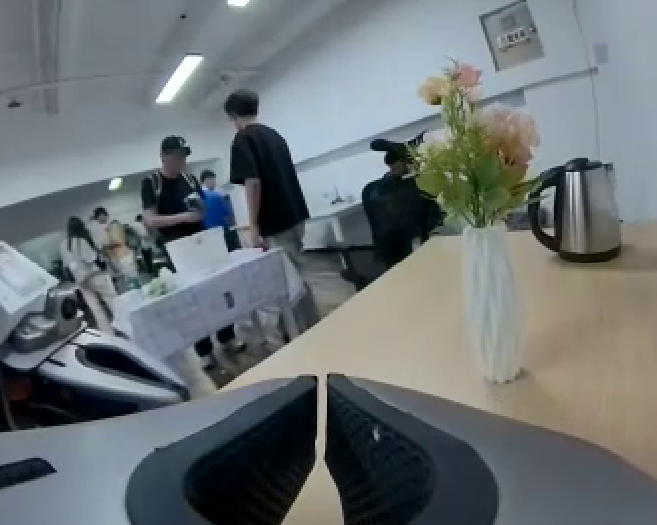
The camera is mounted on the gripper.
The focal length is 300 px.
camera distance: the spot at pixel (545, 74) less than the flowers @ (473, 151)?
No
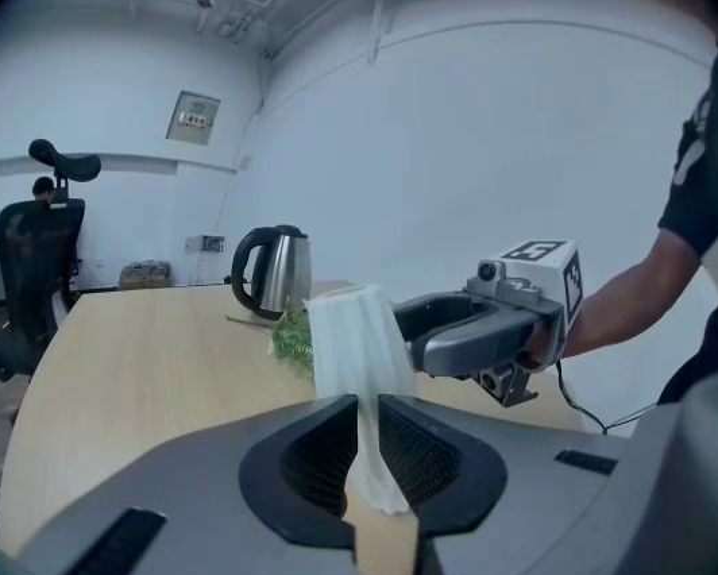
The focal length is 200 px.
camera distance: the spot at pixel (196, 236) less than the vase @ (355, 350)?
No
